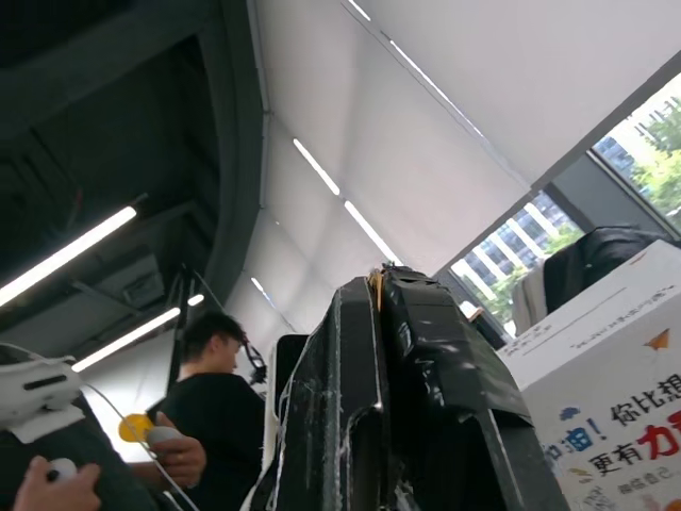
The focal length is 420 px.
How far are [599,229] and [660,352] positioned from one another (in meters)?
0.740

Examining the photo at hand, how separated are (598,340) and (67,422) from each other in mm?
652

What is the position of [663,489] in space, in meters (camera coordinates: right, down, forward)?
(0.180, 0.127, 0.228)

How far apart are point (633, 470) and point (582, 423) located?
3.3 centimetres

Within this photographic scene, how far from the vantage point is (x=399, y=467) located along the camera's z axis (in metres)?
0.065

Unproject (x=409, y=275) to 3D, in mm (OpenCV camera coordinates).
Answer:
(16, 4, 89)

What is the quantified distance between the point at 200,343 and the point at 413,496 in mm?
1270

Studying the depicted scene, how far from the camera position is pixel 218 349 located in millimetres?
1244

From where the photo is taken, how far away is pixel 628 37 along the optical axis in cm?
91.0

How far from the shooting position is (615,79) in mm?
966

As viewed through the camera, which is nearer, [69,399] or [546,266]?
[69,399]

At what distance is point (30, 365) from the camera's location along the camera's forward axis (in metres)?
0.554

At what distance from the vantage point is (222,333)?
1.266 metres

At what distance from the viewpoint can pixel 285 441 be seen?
6.1 centimetres

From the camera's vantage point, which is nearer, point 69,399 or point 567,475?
point 567,475

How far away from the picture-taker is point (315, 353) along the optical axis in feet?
0.236

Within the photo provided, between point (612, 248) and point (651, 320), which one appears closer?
point (651, 320)
